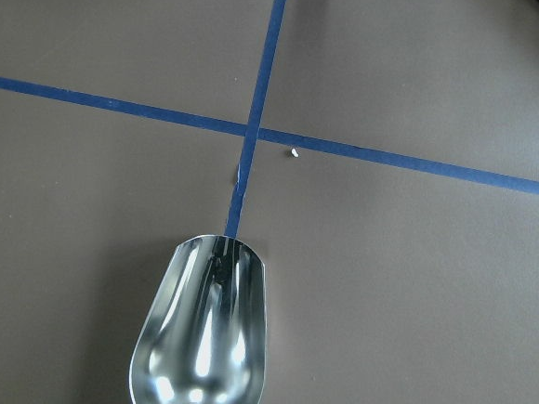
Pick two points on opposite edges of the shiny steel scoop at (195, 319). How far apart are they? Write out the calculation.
Actual size ~ 9.1 cm
Edges: (146, 319), (265, 319)
Size in the image = 265 - 146 = 119 px
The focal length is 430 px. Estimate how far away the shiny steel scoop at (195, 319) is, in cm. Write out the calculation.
Distance from the camera = focal length * actual size / size in the image = 430 * 9.1 / 119 = 32.9 cm
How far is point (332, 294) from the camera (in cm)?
34.8
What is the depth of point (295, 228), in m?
0.353
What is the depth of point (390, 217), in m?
0.350
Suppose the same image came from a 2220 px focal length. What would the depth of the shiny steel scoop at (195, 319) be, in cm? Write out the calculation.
Distance from the camera = focal length * actual size / size in the image = 2220 * 9.1 / 119 = 169.8 cm
